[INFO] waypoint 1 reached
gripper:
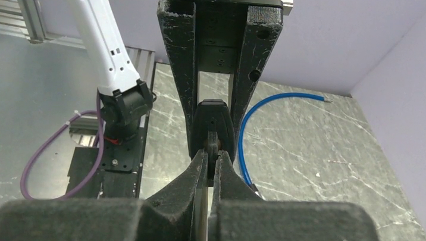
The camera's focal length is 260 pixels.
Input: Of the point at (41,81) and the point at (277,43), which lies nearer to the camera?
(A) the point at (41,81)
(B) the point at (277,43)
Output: A
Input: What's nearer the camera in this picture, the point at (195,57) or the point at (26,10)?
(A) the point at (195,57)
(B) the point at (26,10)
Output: A
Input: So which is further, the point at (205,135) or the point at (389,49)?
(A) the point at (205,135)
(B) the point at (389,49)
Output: B
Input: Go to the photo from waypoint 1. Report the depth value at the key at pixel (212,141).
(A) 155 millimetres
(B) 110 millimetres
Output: A
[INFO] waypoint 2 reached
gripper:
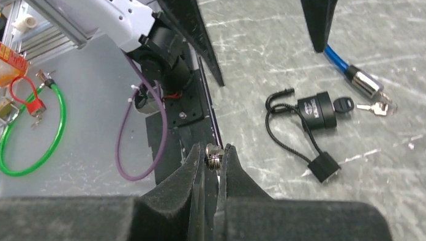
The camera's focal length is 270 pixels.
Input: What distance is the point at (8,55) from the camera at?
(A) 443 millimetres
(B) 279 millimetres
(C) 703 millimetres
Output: C
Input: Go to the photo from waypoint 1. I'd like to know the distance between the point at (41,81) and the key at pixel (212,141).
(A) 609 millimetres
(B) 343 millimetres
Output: A
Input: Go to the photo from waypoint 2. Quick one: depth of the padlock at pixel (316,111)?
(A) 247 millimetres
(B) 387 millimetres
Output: B
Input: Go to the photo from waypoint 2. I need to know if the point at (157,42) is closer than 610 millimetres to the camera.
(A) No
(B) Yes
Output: B
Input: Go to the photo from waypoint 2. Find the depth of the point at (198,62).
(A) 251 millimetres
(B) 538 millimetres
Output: B
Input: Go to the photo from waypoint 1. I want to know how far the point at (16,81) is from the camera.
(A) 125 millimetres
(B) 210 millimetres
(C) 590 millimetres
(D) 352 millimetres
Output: C
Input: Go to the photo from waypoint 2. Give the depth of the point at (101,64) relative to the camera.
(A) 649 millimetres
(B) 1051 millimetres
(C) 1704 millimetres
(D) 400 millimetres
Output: A
